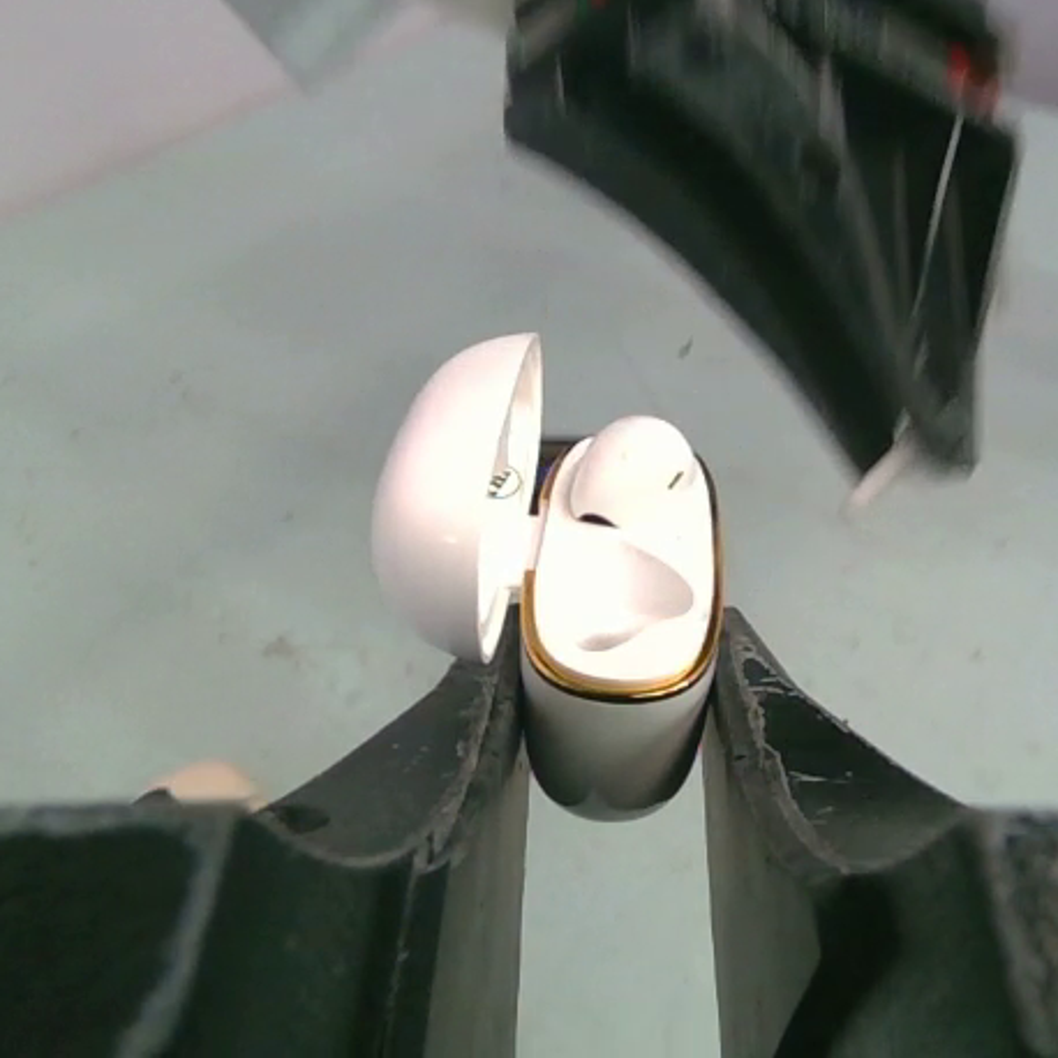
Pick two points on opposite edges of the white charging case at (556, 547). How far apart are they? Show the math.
Real span ≈ 4.9 cm
Edge pixels: (424, 386), (702, 723)
Apparent span = √((702 − 424)² + (723 − 386)²) = 437 px
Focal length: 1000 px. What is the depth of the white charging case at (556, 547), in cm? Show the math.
Depth = focal length × real span / apparent span = 1000 × 4.9 / 437 = 11.2 cm
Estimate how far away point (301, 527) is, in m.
0.413
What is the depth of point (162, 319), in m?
0.532
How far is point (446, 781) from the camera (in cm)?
8.3
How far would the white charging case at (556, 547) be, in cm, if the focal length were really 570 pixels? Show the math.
Depth = focal length × real span / apparent span = 570 × 4.9 / 437 = 6.4 cm
